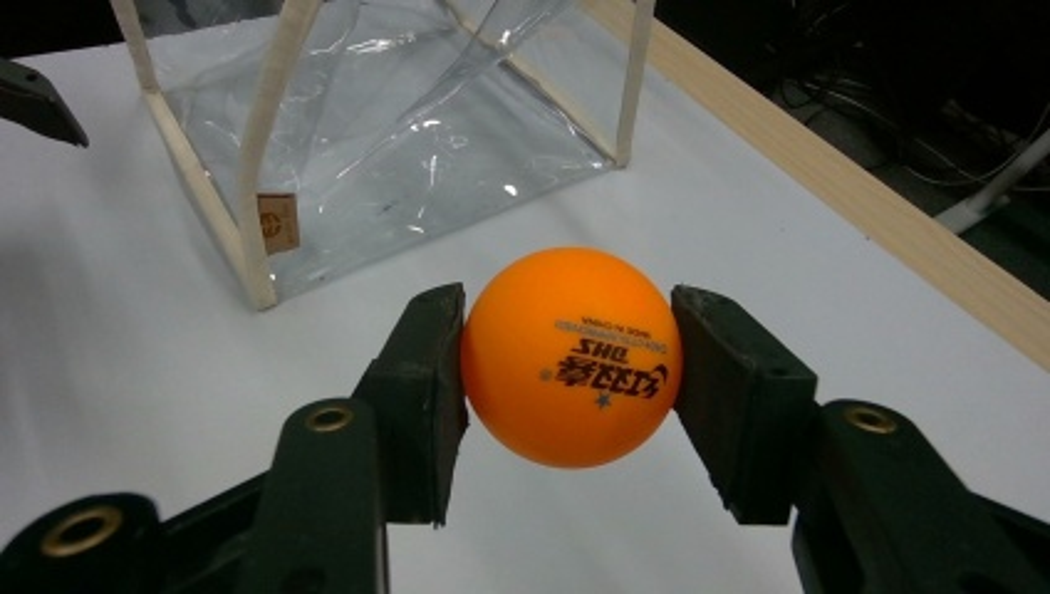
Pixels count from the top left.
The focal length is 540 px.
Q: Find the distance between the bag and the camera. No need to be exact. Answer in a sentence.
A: The bag appears at a camera distance of 36 cm.
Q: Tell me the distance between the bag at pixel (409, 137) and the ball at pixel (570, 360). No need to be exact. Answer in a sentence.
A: As the crow flies, the bag to the ball is 33 cm.
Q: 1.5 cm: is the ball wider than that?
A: Yes.
